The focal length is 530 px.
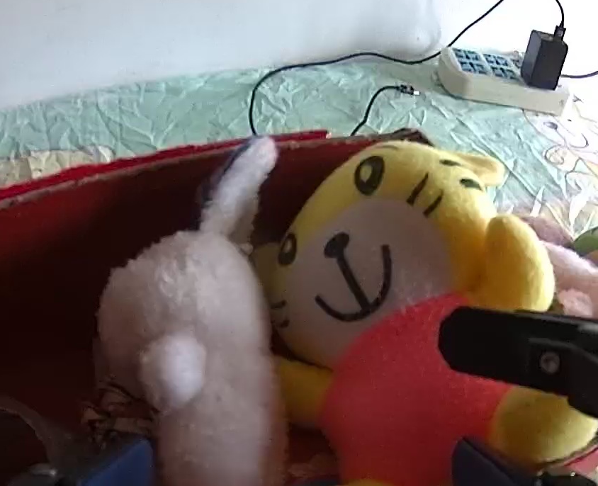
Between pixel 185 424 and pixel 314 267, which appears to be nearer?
pixel 185 424

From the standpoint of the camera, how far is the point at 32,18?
486 mm

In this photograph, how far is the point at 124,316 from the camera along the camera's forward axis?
18.3 centimetres

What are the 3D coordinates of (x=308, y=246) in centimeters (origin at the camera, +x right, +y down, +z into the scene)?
(0.4, 0.2, 22.7)

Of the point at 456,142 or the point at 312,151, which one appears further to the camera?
the point at 456,142

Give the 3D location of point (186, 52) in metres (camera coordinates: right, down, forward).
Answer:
(-0.129, -0.223, 0.578)

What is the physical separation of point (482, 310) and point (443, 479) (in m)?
0.071

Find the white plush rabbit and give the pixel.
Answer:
[207, 383]

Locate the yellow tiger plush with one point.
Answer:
(392, 298)

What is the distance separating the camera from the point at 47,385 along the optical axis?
277mm

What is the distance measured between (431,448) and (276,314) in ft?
0.316

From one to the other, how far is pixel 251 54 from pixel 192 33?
7.8 centimetres

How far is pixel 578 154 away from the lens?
0.532 meters

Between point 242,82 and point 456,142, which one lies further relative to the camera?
point 242,82

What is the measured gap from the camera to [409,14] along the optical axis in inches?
24.53

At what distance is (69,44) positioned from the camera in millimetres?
523

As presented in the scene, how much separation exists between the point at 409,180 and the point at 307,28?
462mm

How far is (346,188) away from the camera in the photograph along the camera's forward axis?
22.4cm

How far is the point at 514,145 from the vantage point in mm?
527
